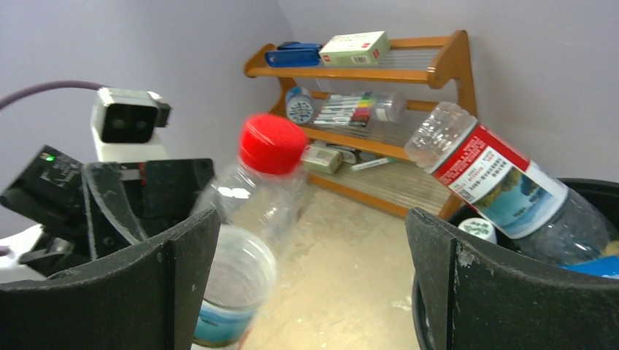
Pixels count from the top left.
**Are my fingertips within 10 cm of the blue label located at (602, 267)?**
nope

